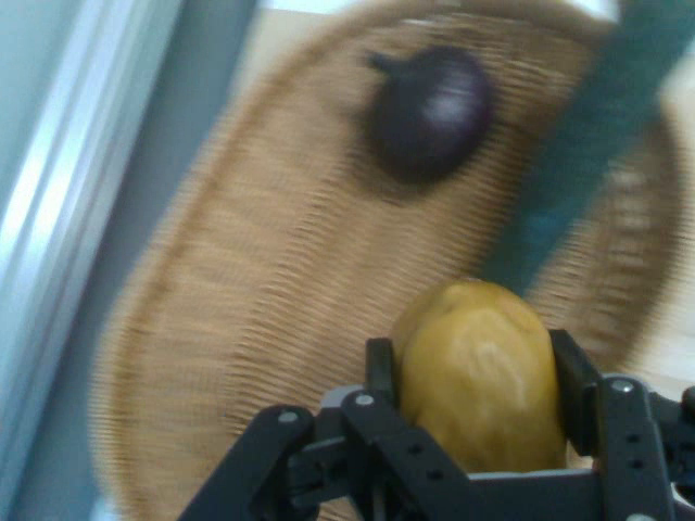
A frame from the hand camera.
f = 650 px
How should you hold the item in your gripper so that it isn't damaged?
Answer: Firmly but without squeezing hard
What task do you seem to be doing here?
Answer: Moving produce into or out of a basket
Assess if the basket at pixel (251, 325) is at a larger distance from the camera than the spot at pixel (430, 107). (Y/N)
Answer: Y
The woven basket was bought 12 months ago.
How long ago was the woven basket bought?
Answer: 12 months ago
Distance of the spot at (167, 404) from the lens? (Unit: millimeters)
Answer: 397 mm
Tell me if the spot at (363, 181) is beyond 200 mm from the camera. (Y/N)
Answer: Y
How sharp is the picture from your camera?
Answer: The picture is rather blurry, especially around the woven surface and the objects on it.
